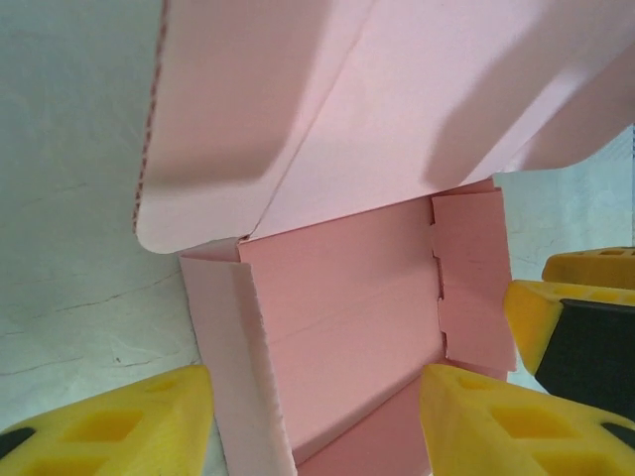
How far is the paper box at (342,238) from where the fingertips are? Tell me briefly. I estimate 9.6 centimeters.
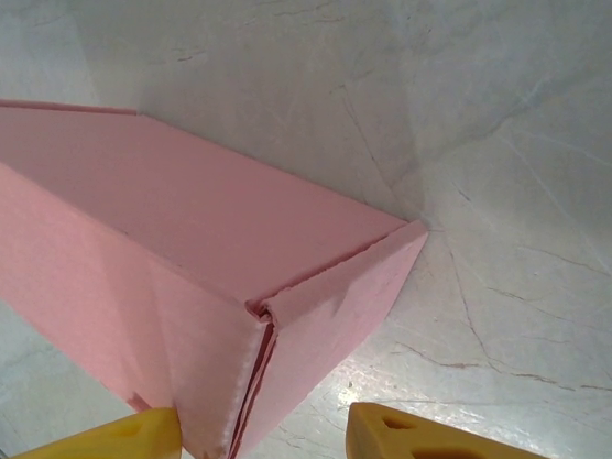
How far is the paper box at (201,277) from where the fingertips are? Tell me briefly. I estimate 3.7 centimeters.
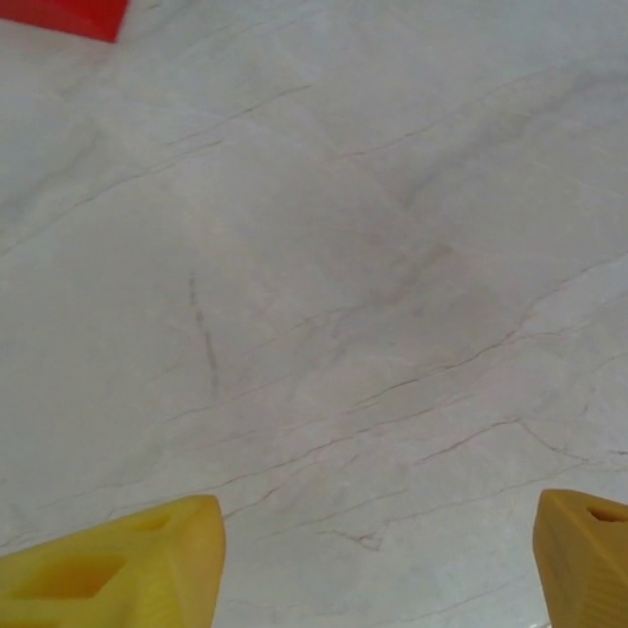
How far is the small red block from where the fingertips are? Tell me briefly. I estimate 21.0 centimeters.
